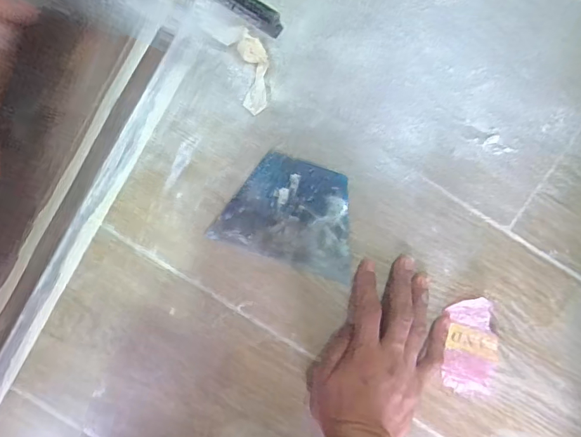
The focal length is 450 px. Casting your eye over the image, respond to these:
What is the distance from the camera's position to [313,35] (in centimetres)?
41.6

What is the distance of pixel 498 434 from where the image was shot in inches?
17.43

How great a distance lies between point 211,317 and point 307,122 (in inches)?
8.40

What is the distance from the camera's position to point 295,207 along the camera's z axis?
1.415 ft

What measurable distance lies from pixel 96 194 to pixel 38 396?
22.7 cm

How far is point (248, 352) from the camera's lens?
0.45 meters

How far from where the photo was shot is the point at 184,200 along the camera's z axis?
439 mm

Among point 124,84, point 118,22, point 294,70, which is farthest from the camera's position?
point 294,70

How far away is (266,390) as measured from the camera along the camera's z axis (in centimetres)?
45.4

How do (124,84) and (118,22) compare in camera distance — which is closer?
(118,22)

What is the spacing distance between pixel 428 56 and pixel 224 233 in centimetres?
25.1

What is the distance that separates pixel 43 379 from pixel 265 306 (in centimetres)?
25.0

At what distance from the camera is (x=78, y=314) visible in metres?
0.46

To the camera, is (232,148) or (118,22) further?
(232,148)

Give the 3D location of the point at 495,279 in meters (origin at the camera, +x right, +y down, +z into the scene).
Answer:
(0.194, 0.057, 0.425)

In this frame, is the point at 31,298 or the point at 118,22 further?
the point at 31,298

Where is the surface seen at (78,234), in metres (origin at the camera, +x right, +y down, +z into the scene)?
(-0.213, 0.016, 0.450)

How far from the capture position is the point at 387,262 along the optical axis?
428mm

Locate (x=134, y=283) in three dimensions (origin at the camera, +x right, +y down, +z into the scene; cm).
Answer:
(-15.7, 6.5, 45.2)

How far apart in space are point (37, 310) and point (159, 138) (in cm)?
22.0

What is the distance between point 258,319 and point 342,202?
142 millimetres

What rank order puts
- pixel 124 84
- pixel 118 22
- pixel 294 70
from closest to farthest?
pixel 118 22 < pixel 124 84 < pixel 294 70

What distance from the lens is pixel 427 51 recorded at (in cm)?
40.6
